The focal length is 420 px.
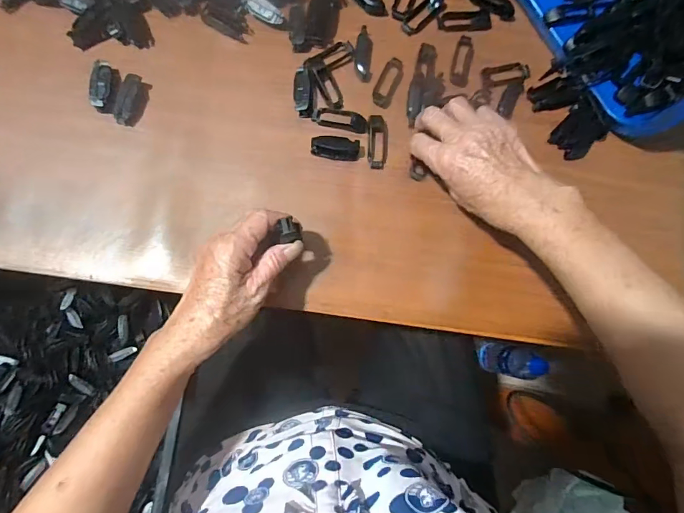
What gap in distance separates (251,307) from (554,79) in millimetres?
405

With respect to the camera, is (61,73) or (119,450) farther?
(61,73)

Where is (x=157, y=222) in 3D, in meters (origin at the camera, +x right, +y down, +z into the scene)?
(-0.180, -0.033, 0.404)

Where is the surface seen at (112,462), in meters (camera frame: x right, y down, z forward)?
(-0.162, 0.145, 0.291)

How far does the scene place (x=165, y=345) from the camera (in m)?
0.308

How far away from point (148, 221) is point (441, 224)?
0.947 feet

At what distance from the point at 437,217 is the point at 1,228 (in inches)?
16.51

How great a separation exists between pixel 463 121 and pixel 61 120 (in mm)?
391

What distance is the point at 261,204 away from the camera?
0.410 m

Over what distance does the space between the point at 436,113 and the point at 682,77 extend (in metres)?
0.250

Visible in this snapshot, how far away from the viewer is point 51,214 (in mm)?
395

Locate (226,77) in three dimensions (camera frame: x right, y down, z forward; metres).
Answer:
(-0.122, -0.190, 0.440)

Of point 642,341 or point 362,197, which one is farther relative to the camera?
point 362,197

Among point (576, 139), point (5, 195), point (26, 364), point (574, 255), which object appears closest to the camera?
point (574, 255)

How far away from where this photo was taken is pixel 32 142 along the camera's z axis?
1.316ft

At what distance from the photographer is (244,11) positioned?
1.444ft

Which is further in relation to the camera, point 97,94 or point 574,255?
point 97,94

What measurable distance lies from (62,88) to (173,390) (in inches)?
13.08

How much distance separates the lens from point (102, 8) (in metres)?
0.413

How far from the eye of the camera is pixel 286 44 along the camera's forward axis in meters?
0.442

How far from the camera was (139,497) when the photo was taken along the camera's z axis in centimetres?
71.9

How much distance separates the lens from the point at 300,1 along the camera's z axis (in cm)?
44.0

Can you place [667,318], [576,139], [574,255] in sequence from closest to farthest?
[667,318] < [574,255] < [576,139]
